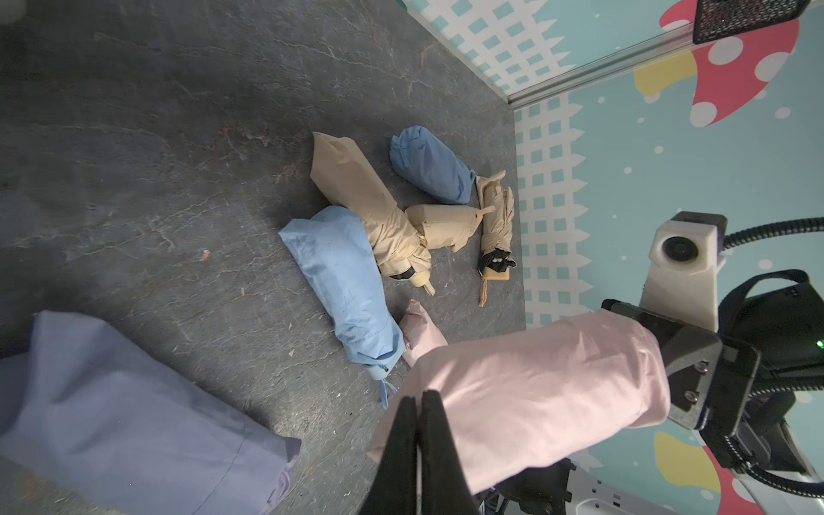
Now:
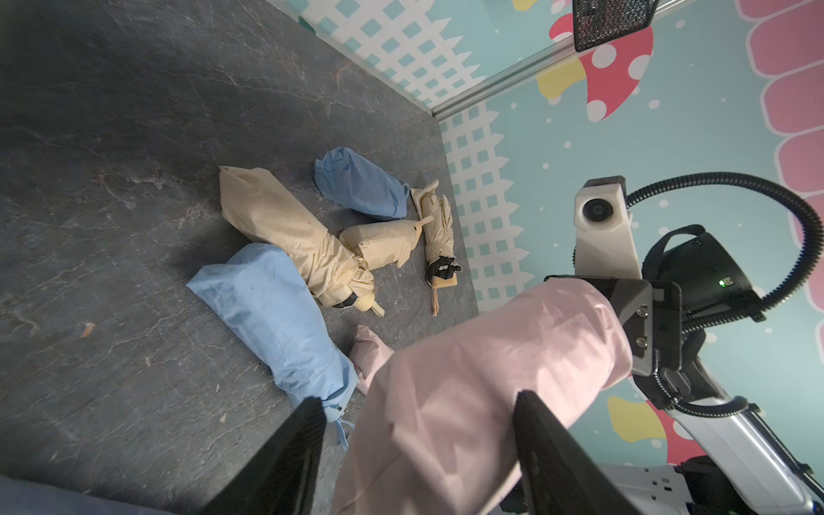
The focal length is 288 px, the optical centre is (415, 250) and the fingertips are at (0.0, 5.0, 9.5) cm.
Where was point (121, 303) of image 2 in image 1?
[229, 238]
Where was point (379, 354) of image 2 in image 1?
[426, 329]
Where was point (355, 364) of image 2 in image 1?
[403, 334]
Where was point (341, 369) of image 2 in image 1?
[392, 335]
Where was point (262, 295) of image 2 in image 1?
[337, 253]
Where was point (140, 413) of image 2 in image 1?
[233, 332]
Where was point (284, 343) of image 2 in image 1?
[348, 300]
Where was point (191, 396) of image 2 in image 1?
[270, 328]
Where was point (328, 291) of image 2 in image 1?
[389, 261]
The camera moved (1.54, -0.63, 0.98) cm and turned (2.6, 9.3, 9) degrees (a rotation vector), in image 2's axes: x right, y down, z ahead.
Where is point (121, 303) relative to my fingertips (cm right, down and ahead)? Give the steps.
Match in image 1: (229, 238)
Lens distortion: small
With the camera's turn undone = (229, 238) rotated by (-2.6, -9.3, -9) degrees = (156, 288)
Parallax in x = 156 - 121 = 35 px
Pixels from centre = 156 - 415 = -259 px
Depth = (focal length * move right - pixels from centre * move ahead) / parallax = (288 * 1.54 - (-259) * 0.98) / 35 = (443.52 - (-253.82)) / 35 = 697.34 / 35 = 19.9 cm
Right of the camera ≈ -20.4 cm
Down from the camera ≈ 3.4 cm
Offset = (right, down, depth) - fingertips = (-20.4, 3.4, 19.9) - (0.0, 5.0, 9.5) = (-20.4, -1.6, 10.4) cm
Is that point where the fingertips would close? no
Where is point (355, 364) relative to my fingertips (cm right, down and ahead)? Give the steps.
Match in image 1: (403, 334)
Lens distortion: small
With the camera's turn undone = (403, 334) rotated by (-2.6, -9.3, -9) degrees = (370, 354)
Parallax in x = 370 - 355 = 15 px
Pixels from centre = 370 - 415 = -45 px
Depth = (focal length * move right - pixels from centre * move ahead) / parallax = (288 * 1.54 - (-45) * 0.98) / 15 = (443.52 - (-44.1)) / 15 = 487.62 / 15 = 32.5 cm
Right of the camera ≈ -6.8 cm
Down from the camera ≈ 12.1 cm
Offset = (right, down, depth) - fingertips = (-6.8, 12.1, 32.5) - (0.0, 5.0, 9.5) = (-6.8, 7.1, 23.0) cm
Is that point where the fingertips would close? no
